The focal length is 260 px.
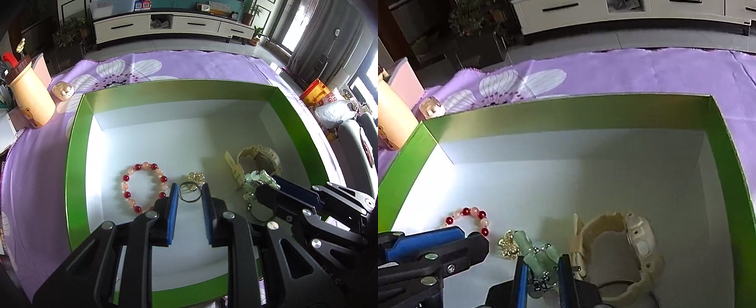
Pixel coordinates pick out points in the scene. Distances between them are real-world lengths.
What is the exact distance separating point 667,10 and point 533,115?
1.732 metres

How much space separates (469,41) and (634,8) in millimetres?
1137

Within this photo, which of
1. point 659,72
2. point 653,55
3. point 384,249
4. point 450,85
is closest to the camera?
point 384,249

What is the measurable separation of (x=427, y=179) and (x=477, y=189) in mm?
60

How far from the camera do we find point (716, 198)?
165 millimetres

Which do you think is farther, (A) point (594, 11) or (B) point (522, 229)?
(A) point (594, 11)

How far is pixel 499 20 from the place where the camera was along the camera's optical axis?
1.677 m

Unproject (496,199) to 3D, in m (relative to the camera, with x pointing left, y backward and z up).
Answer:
(0.068, -0.239, -0.043)

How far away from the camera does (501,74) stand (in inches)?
17.57

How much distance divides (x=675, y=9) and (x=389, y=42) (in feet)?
8.364

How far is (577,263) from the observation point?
0.529ft

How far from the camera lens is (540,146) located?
248 mm

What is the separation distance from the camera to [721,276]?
132 mm

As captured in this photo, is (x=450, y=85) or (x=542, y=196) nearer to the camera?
(x=542, y=196)

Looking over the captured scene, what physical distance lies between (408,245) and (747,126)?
34.4cm

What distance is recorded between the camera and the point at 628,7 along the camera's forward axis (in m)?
1.539

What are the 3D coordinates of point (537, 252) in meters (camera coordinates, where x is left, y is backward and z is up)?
(0.014, -0.120, -0.049)

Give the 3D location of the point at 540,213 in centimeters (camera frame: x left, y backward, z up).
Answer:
(2.3, -21.8, -5.2)

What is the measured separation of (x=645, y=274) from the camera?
0.132m

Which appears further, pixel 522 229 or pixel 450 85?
pixel 450 85

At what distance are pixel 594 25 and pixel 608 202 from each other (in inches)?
68.43

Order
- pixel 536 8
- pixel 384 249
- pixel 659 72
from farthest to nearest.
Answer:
pixel 536 8 → pixel 659 72 → pixel 384 249

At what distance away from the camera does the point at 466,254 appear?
0.442 feet
